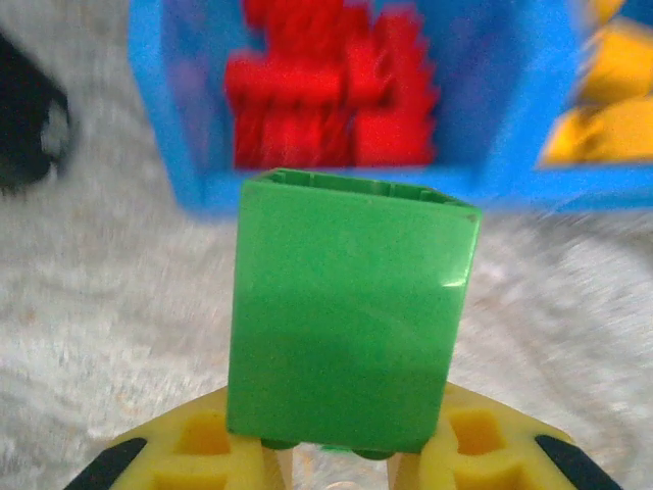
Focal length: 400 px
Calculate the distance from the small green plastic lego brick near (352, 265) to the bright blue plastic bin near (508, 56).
Estimated: 5.9in.
